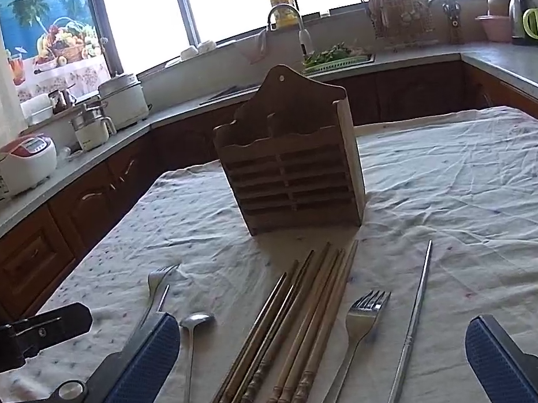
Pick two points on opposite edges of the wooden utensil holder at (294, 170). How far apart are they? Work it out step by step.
Actual span ≈ 19.3 cm
Edges: (271, 68), (300, 227)
Span in the image = √((300 − 271)² + (227 − 68)²) = 162 px
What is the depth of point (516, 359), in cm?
7.9
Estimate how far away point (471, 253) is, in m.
0.302
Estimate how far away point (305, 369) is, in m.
0.237
